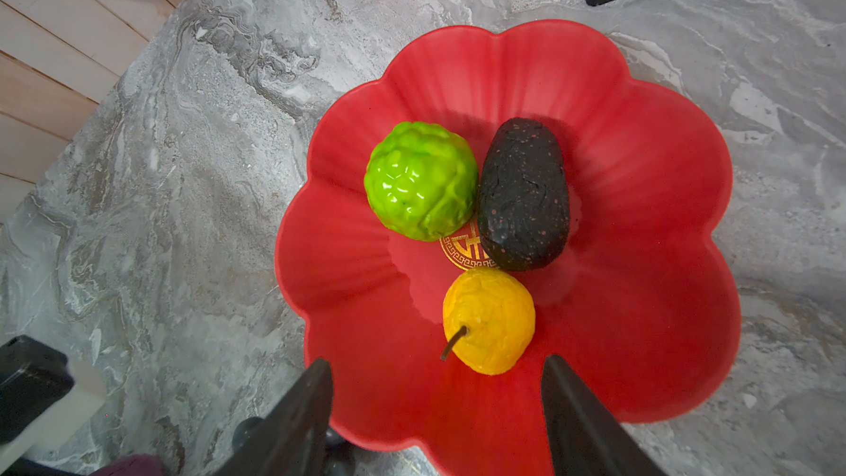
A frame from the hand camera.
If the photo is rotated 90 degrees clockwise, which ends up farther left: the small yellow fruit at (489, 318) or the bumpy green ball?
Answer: the small yellow fruit
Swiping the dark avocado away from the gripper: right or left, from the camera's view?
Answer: right
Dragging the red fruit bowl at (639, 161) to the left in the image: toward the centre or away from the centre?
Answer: toward the centre
